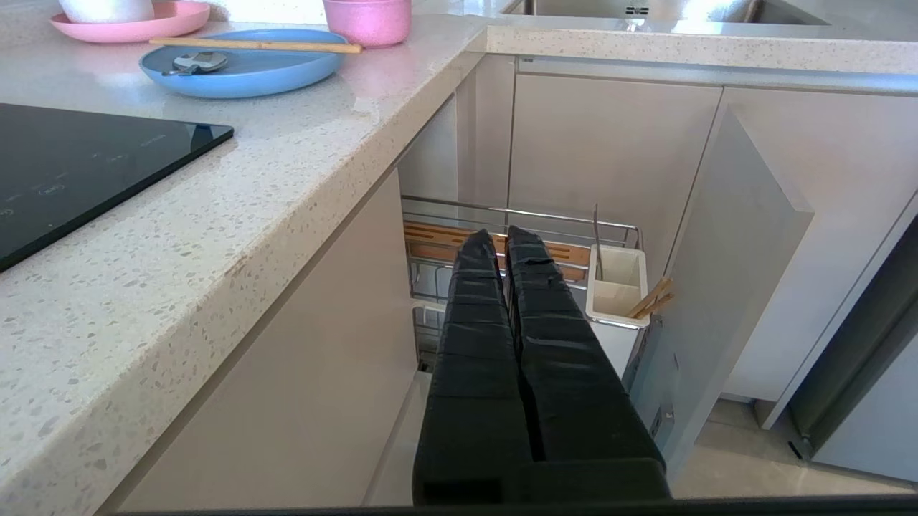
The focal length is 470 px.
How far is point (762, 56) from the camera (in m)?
0.633
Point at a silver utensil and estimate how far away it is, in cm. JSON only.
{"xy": [202, 61], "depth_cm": 45.7}
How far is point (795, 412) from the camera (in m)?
1.036
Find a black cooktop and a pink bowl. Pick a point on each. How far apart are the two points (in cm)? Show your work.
Black cooktop: pixel (81, 158), depth ≈ 31.0 cm
Pink bowl: pixel (371, 22), depth ≈ 56.4 cm
Gap across the image ≈ 26.7 cm
Depth gap = 56.4 - 31.0 = 25.4 cm
Straight-line distance = sqrt(gap across the image^2 + depth gap^2) = sqrt(26.7^2 + 25.4^2) = 36.9 cm
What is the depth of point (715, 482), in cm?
94.3
